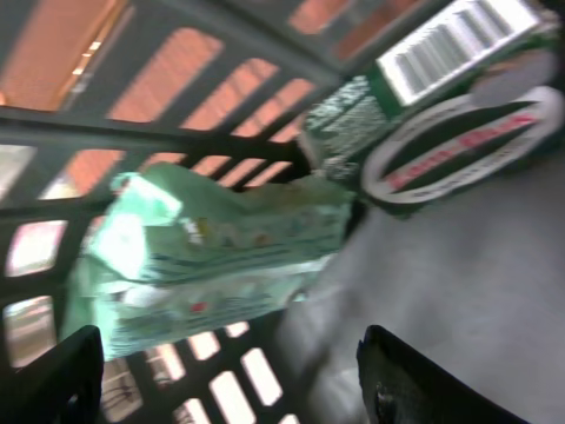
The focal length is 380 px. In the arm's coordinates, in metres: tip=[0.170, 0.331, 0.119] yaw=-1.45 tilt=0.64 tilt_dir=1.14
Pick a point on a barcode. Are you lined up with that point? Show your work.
Barcode: pixel (476, 25)
Going straight down, the gripper lands at: (343, 260)
Gap right in the picture: about 0.047 m
Gap up in the picture: about 0.079 m
Picture right, in the arm's axes = (cos(yaw), sin(yaw)) = (cos(-1.45), sin(-1.45)) = (0.121, -0.993)
Picture up, in the arm's axes = (-sin(yaw), cos(yaw)) = (0.993, 0.121)
Move = gap right * picture right + gap up * picture up = 0.047 * (0.121, -0.993) + 0.079 * (0.993, 0.121) = (0.084, -0.037) m
Goal = tip + move = (0.170, 0.331) + (0.084, -0.037) = (0.254, 0.294) m
Distance to move = sqrt(0.084^2 + (-0.037)^2) = 0.092 m
Lined up (within 0.02 m)? 0.092 >= 0.02, so no
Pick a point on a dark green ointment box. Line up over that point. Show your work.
Dark green ointment box: pixel (452, 110)
Going straight down, the gripper lands at: (343, 260)
Gap right in the picture: about 0.044 m
Gap up in the picture: about 0.060 m
Picture right, in the arm's axes = (cos(yaw), sin(yaw)) = (cos(-1.45), sin(-1.45)) = (0.121, -0.993)
Picture up, in the arm's axes = (-sin(yaw), cos(yaw)) = (0.993, 0.121)
Move = gap right * picture right + gap up * picture up = 0.044 * (0.121, -0.993) + 0.060 * (0.993, 0.121) = (0.065, -0.036) m
Goal = tip + move = (0.170, 0.331) + (0.065, -0.036) = (0.235, 0.295) m
Distance to move = sqrt(0.065^2 + (-0.036)^2) = 0.074 m
Lined up to begin with (within 0.02 m)? 0.074 >= 0.02, so no
